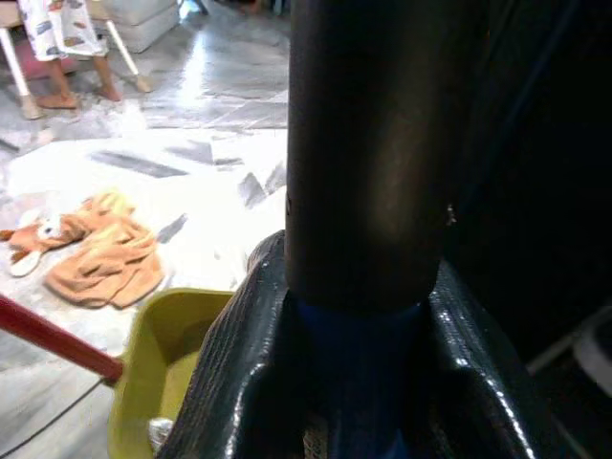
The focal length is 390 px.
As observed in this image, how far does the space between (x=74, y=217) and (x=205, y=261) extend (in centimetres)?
40.8

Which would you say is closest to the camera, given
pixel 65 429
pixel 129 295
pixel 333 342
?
pixel 333 342

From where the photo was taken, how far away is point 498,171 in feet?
1.594

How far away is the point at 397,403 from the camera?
0.222 feet

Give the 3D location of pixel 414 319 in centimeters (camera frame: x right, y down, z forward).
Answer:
(1.7, 1.5, 6.2)

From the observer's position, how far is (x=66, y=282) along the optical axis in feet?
3.301

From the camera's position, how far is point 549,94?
1.385 feet

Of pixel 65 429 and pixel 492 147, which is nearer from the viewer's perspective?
pixel 492 147

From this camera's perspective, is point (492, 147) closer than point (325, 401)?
No

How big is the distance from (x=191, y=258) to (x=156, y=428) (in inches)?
25.77

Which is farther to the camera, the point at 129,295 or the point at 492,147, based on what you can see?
the point at 129,295

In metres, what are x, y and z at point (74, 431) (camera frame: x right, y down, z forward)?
(-0.469, 0.421, 0.785)

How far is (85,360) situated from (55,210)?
3.239ft

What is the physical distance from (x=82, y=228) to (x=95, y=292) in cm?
23.6

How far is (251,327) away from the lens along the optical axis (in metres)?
0.059

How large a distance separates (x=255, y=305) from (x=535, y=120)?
0.484 metres

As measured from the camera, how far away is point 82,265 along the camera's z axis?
1032 mm

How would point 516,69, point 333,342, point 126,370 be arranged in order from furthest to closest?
point 126,370 → point 516,69 → point 333,342

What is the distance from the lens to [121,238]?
1129 mm

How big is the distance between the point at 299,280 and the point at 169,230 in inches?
49.64

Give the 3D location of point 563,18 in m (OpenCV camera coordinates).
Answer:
(0.238, -0.190, 0.362)

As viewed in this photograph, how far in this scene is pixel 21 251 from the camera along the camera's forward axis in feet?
3.558

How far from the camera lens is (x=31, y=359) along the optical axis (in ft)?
2.866
